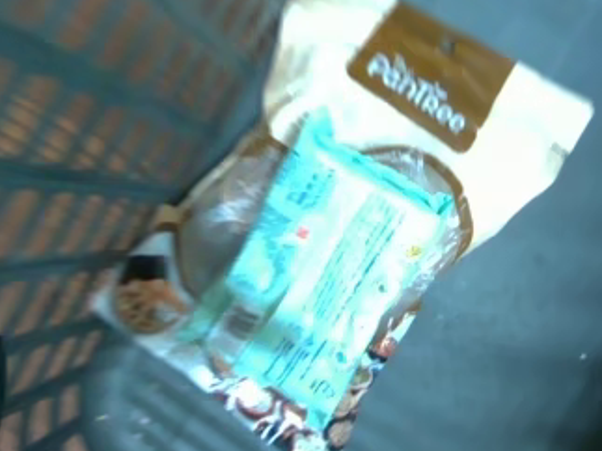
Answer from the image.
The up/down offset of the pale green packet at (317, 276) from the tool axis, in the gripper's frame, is 9.5 cm down.
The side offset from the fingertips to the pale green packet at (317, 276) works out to 1.4 cm right.
